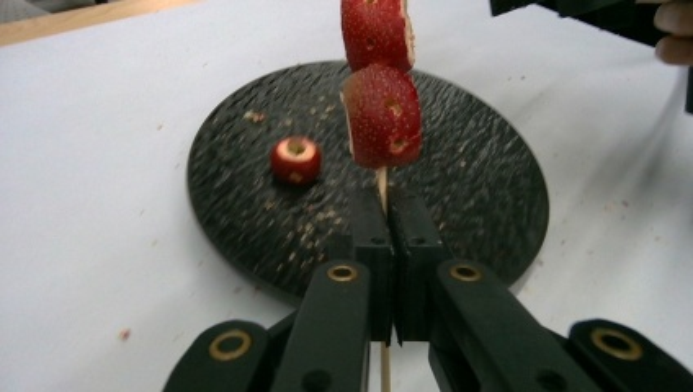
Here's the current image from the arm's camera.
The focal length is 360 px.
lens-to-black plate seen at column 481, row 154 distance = 9.2 in
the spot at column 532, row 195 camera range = 8.0 in
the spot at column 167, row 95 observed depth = 10.6 in
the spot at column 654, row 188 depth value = 9.7 in
